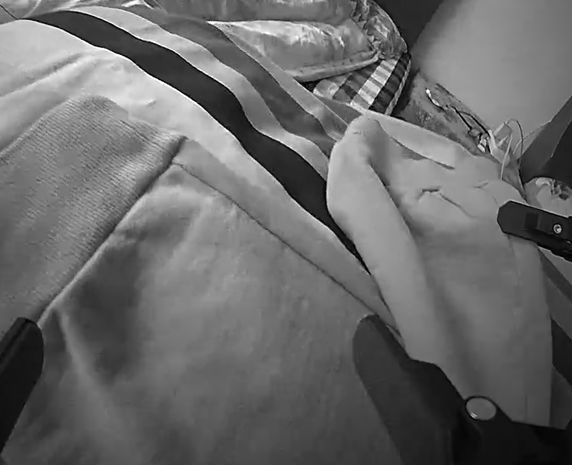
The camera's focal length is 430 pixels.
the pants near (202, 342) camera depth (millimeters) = 150
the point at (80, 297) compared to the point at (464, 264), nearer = point at (80, 297)
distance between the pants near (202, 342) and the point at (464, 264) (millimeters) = 160
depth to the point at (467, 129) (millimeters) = 1287
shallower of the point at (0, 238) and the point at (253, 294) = point at (0, 238)
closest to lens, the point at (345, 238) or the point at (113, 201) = point at (113, 201)
